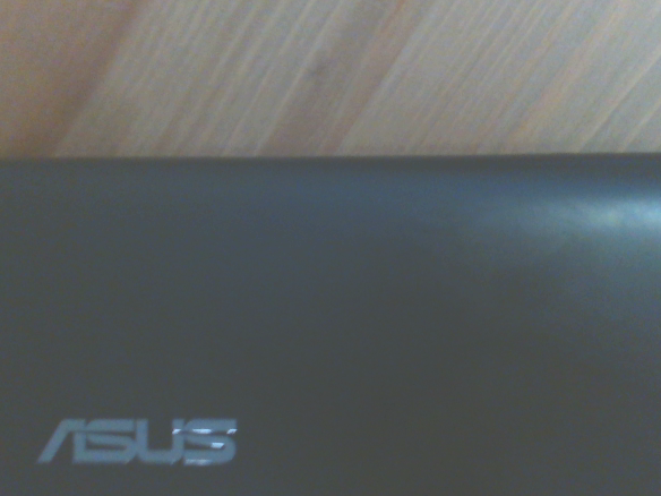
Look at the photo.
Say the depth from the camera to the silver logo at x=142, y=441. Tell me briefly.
Somewhere near 14.7 cm.
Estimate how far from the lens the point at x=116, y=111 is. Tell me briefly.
Estimated at 17.9 cm.
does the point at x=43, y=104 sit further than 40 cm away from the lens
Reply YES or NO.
NO
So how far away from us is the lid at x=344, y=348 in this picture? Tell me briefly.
Roughly 14.5 cm from the viewpoint.
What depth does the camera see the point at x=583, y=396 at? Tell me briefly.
Its depth is about 14.6 cm.
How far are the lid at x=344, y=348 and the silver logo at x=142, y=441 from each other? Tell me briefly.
My estimate is 4.8 cm.
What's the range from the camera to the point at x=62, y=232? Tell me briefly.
The depth is 14.5 cm.
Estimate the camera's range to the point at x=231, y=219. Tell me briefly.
The point at x=231, y=219 sits about 14.4 cm away.
